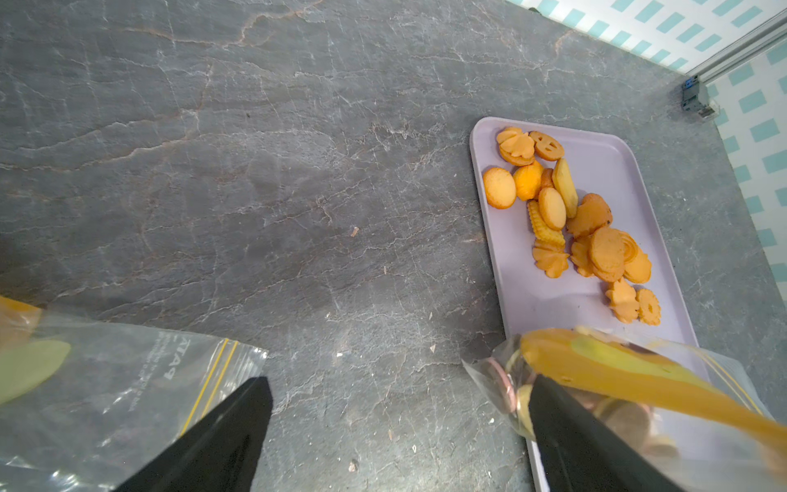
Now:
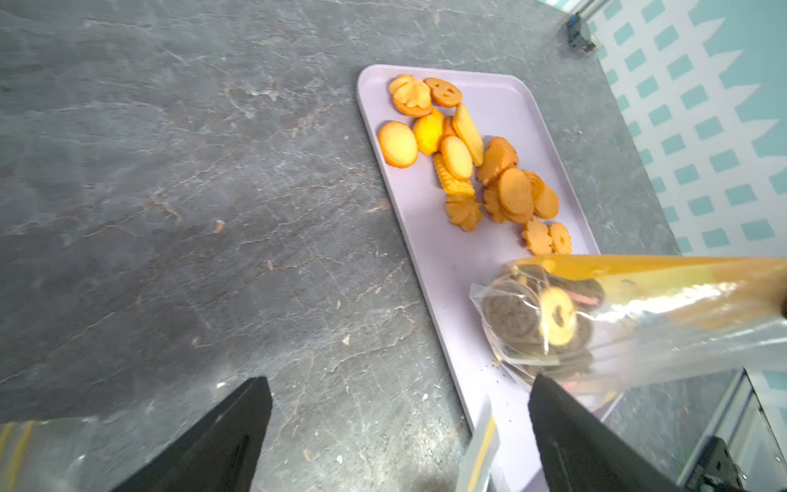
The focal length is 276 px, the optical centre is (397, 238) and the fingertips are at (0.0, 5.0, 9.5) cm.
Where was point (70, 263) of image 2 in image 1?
[265, 239]
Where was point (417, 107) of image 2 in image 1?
[520, 157]
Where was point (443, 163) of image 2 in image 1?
[538, 211]
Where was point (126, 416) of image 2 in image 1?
[280, 358]
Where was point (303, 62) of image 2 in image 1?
[430, 110]
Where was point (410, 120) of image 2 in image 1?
[512, 167]
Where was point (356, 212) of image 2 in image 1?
[455, 241]
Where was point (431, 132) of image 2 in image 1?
[530, 181]
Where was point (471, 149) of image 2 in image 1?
[566, 201]
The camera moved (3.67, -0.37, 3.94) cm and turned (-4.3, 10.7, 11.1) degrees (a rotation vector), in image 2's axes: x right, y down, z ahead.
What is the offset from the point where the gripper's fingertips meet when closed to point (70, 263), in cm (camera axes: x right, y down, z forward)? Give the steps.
Match in image 1: (265, 239)
Lens distortion: small
With the camera's turn undone = (265, 239) rotated by (4.3, -10.7, -11.1) degrees = (196, 251)
Shift in x = 196 - 70 = 126 px
Pixels from centre = 196 - 397 = -201 px
Depth = (focal length * move right - pixels from centre * move ahead) / shift = (276 * 3.67 - (-201) * 3.94) / 126 = (1012.92 - (-791.94)) / 126 = 1804.86 / 126 = 14.3 cm
Right of the camera = (x - centre x) * depth / focal length = (70 - 397) * 14.3 / 276 = -16.9 cm
Down from the camera = (y - centre y) * depth / focal length = (263 - 238) * 14.3 / 276 = 1.3 cm
From the fingertips = (right, down, depth) - fingertips = (-16.9, 1.3, 14.3) - (0.0, 5.0, 9.5) = (-16.9, -3.7, 4.8) cm
Would the fingertips close on that exact spot? no
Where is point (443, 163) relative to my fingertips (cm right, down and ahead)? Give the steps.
Match in image 1: (538, 211)
Lens distortion: small
With the camera's turn undone = (538, 211) rotated by (4.3, -10.7, -11.1) degrees = (471, 172)
Shift in x = 471 - 443 = 28 px
Pixels from centre = 471 - 397 = 74 px
Depth = (focal length * move right - pixels from centre * move ahead) / shift = (276 * 3.67 - 74 * 3.94) / 28 = (1012.92 - 291.56) / 28 = 721.36 / 28 = 25.8 cm
Right of the camera: about 4.3 cm
Down from the camera: about -6.6 cm
From the fingertips = (right, down, depth) - fingertips = (4.3, -6.6, 25.8) - (0.0, 5.0, 9.5) = (4.3, -11.6, 16.3) cm
Would the fingertips close on that exact spot? no
